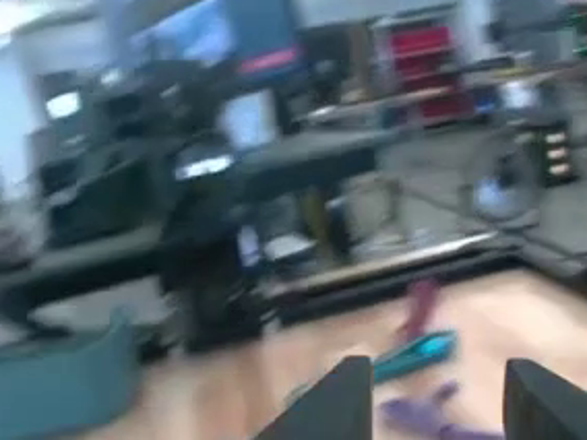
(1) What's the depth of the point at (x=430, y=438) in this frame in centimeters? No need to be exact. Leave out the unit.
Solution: 48
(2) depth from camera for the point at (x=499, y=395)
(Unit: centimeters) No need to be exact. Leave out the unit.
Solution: 52
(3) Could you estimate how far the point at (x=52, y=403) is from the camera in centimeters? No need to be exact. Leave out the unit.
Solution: 61
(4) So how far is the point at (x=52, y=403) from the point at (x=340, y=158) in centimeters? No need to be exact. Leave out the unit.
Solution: 71
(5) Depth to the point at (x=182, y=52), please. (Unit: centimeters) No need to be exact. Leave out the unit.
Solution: 121
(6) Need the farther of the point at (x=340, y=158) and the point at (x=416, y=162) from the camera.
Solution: point at (x=416, y=162)
